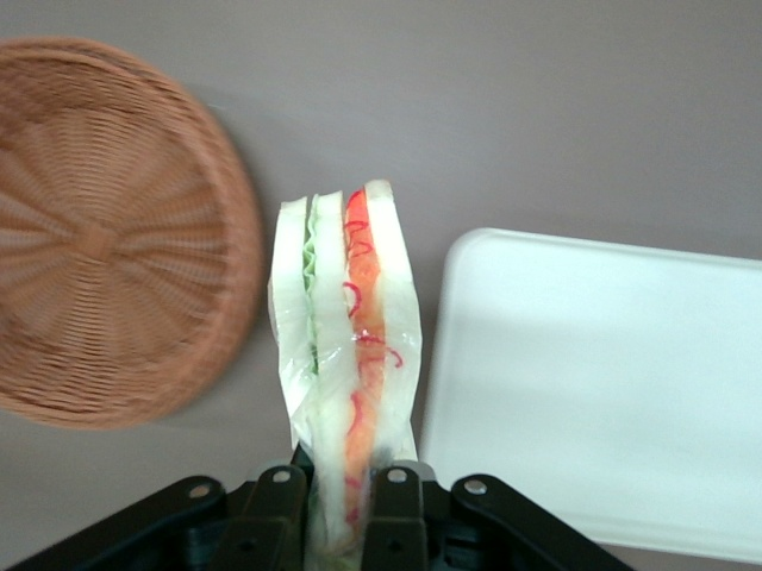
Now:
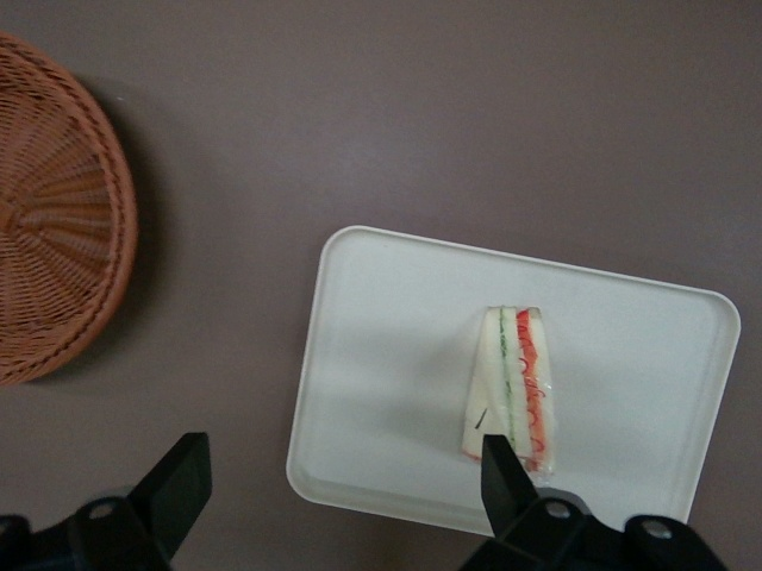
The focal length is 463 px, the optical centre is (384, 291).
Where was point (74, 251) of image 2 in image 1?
[179, 276]
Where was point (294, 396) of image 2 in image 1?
[420, 414]
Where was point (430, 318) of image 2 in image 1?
[564, 322]
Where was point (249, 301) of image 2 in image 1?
hidden
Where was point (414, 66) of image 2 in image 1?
[540, 51]
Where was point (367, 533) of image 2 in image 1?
hidden
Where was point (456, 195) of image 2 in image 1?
[589, 190]
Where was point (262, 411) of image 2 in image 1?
hidden
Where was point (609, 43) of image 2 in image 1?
out of view
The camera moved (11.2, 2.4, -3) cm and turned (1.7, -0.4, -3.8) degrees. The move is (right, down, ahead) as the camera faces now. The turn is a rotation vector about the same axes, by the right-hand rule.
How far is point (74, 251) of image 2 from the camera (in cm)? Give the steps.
Same point in image 1: (179, 276)
Lens distortion: small
With the camera's turn undone = (179, 276) rotated by (-1.7, 0.4, 3.8) degrees = (184, 276)
Disparity in x = 184 - 74 = 110 px
Pixels from centre = 184 - 384 = -200 px
Depth = (focal length * move right - pixels from centre * move ahead) / disparity = (463 * 11.2 - (-200) * (-3)) / 110 = (5185.6 - 600) / 110 = 4585.6 / 110 = 41.7 cm
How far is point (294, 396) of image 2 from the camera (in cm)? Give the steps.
Same point in image 1: (420, 414)
Lens distortion: small
With the camera's turn undone = (420, 414) rotated by (-1.7, 0.4, 3.8) degrees = (415, 431)
Disparity in x = 415 - 294 = 121 px
Pixels from centre = 415 - 384 = 31 px
Depth = (focal length * move right - pixels from centre * move ahead) / disparity = (463 * 11.2 - 31 * (-3)) / 121 = (5185.6 - (-93)) / 121 = 5278.6 / 121 = 43.6 cm
